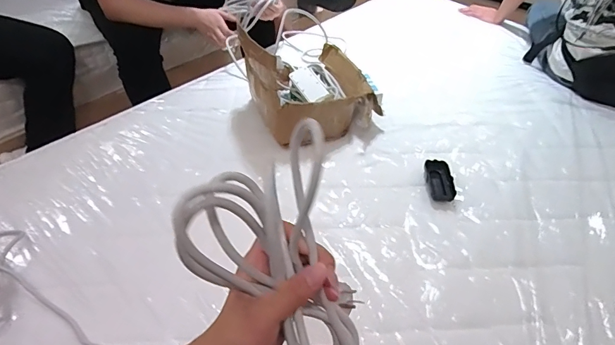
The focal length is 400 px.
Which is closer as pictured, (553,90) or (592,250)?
(592,250)

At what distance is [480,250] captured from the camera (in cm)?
74.1

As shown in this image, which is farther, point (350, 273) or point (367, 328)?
point (350, 273)

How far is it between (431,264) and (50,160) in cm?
87.4

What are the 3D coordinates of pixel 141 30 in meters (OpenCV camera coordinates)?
(-0.571, -0.491, 1.363)

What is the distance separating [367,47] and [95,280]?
1016 mm

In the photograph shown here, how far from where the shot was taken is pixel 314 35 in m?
1.30

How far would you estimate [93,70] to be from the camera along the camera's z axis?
1.46 metres

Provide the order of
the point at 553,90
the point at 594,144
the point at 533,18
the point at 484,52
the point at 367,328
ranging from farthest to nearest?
the point at 533,18 > the point at 484,52 > the point at 553,90 > the point at 594,144 > the point at 367,328

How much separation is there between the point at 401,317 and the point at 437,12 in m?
1.30

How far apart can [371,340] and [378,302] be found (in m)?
0.07

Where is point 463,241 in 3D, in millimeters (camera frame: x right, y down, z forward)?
(297, 132, 754)

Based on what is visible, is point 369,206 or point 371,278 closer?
point 371,278

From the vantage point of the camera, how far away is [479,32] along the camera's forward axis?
56.02 inches

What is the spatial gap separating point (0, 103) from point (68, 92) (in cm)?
21.0

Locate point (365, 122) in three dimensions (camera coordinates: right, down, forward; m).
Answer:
(0.138, -0.120, 0.944)

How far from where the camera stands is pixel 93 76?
1.48m

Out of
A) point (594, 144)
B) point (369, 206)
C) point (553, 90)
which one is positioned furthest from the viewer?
point (553, 90)

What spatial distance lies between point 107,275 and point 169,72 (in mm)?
1245

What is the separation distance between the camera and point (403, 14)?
5.016 feet

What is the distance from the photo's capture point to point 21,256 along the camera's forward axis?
718 millimetres

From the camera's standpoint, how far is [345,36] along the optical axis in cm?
132.5

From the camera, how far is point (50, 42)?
1360 millimetres
